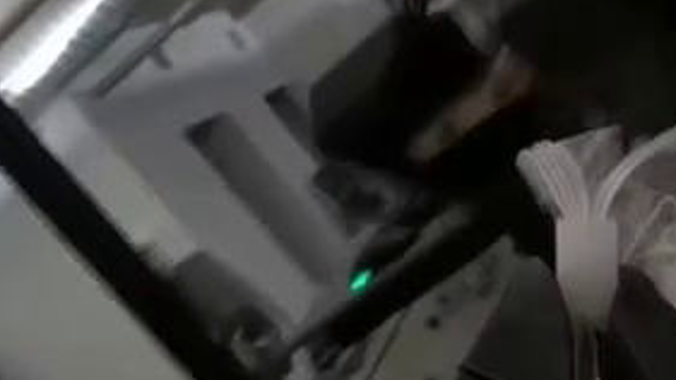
<question>Seen from the camera, which is farther off, the surface at (x=386, y=244) or the surface at (x=311, y=241)? Tell me briefly.</question>
<answer>The more distant is the surface at (x=311, y=241).</answer>
<question>I need to know which is nearer the camera, the surface at (x=261, y=99) or the surface at (x=532, y=236). Tell me briefly.</question>
<answer>That's the surface at (x=532, y=236).</answer>
<question>What's the distance from my viewpoint to the surface at (x=193, y=196) in cm? Tell me briefly.</question>
<answer>Roughly 522.7 centimetres from the viewpoint.</answer>
<question>Distance of the surface at (x=345, y=321) from the lens in cm? Tell me briefly.</question>
<answer>112.3 centimetres, roughly.</answer>
<question>Is the gap between the camera and the surface at (x=345, y=318) smaller than 46 centimetres? Return a boolean.</question>
<answer>False</answer>
<question>Now find how far the surface at (x=345, y=321) is from the surface at (x=345, y=318). Give it in cm. Tell me briefly.</question>
<answer>Approximately 0.4 centimetres.</answer>
